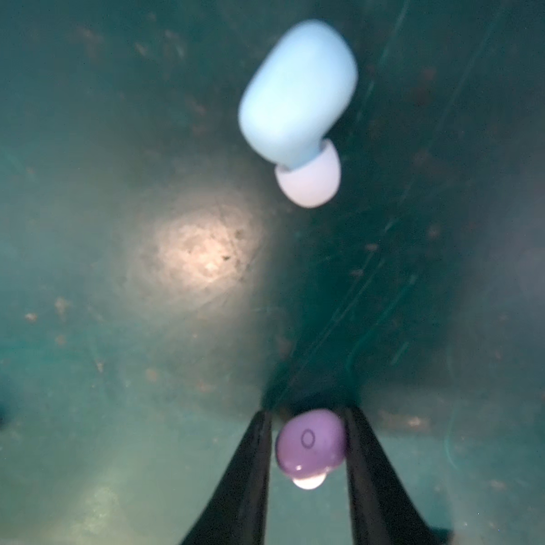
What does the arm have to do, in the gripper's frame, to bring its fingertips to the blue earbud seen at 297,104 in millimeters?
=> left by 6 millimeters, up by 86 millimeters and back by 7 millimeters
Which direction and how far sideways to align the fingertips with the purple earbud seen at 309,440 in millimeters?
=> left by 3 millimeters
